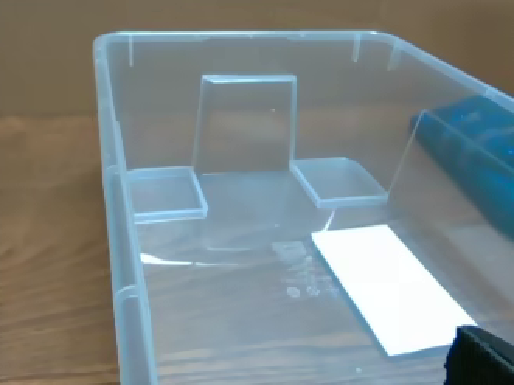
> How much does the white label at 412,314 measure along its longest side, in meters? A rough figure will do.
around 0.12 m
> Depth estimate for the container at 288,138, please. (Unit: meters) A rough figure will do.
around 0.49 m
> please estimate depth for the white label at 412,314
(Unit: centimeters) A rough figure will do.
around 34 cm
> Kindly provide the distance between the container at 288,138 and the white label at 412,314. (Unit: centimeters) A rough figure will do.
around 20 cm
